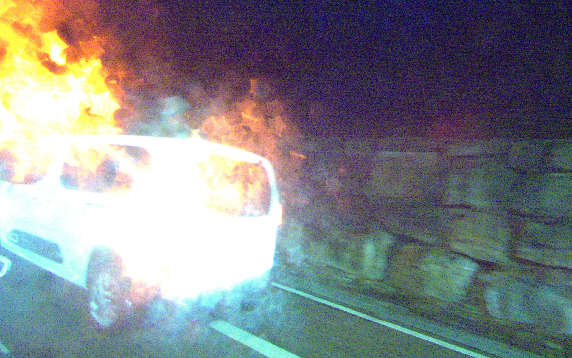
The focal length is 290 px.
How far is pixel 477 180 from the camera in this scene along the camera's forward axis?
4.55m

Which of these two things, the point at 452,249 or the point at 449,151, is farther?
the point at 449,151

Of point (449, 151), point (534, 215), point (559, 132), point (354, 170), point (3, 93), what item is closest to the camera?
point (534, 215)

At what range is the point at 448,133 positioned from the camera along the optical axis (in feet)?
26.4

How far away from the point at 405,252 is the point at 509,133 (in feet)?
16.2

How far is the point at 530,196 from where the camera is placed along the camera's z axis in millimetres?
4187

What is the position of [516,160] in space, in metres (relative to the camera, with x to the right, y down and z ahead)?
(3.43, -0.38, 4.39)

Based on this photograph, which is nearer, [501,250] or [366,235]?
[501,250]

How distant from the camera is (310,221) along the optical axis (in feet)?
19.2

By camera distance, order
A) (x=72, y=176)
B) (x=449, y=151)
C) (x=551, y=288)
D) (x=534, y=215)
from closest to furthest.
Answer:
(x=72, y=176) → (x=551, y=288) → (x=534, y=215) → (x=449, y=151)

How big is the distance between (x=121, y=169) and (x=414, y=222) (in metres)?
4.28

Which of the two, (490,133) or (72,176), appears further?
(490,133)

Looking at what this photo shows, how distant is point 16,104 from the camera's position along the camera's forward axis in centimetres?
2286

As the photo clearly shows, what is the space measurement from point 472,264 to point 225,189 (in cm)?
389

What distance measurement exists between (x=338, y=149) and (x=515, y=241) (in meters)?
3.14

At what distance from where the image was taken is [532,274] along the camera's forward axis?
4.03 m

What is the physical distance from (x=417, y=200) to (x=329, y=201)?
5.11 feet

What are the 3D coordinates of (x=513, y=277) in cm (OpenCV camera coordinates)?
(316, 122, 411)

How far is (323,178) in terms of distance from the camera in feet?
19.2

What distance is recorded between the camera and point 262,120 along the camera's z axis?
1138cm

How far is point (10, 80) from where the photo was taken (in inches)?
772

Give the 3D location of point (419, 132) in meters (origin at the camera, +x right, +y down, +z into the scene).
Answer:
(3.70, -1.47, 8.24)

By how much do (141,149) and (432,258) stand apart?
4267 millimetres
